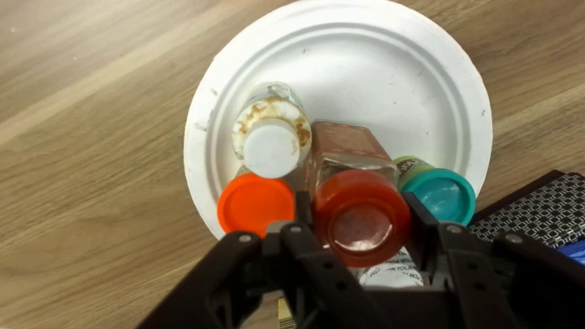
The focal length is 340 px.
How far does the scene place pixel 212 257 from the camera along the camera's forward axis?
0.351 ft

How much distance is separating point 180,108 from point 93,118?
0.063 m

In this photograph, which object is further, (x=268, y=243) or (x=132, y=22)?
(x=132, y=22)

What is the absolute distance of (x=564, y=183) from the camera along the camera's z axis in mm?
252

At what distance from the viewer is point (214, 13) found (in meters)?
0.219

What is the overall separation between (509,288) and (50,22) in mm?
288

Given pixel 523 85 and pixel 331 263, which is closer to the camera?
pixel 331 263

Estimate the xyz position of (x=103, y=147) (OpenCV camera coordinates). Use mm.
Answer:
(-141, -14, 249)

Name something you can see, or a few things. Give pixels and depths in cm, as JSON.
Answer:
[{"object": "orange-lidded tub", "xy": [256, 206], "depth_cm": 20.9}, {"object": "white-capped bottle", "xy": [272, 148], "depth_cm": 15.3}, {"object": "teal-lidded tub", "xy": [441, 197], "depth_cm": 21.6}]

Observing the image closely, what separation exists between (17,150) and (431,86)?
30.3cm

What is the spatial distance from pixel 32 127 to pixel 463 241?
0.282 m

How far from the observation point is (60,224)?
0.270 m

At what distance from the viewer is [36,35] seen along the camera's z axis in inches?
8.66

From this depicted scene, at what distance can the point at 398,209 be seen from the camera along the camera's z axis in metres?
0.146

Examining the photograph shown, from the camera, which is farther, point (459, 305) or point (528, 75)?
point (528, 75)

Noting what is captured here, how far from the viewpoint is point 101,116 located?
0.241 meters

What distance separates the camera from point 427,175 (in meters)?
0.209

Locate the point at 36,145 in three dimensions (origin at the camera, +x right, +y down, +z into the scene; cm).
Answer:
(-18.9, -1.5, 24.7)
